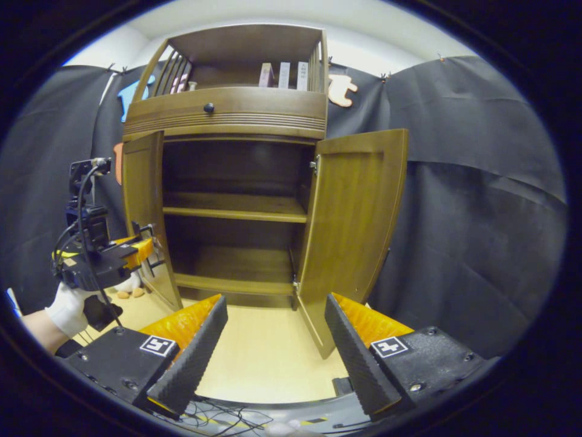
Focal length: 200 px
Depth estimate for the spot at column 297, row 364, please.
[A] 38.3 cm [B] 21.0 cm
[A] 38.3 cm

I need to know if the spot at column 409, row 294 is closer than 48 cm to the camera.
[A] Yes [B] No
[B] No

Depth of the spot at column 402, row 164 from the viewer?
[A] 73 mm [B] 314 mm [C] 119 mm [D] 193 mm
[D] 193 mm

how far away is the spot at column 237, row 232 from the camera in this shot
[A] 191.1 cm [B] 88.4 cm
[B] 88.4 cm

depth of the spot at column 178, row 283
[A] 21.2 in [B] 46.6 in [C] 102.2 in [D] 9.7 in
[A] 21.2 in

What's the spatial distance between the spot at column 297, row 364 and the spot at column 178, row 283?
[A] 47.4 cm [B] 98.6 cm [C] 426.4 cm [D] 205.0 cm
[A] 47.4 cm

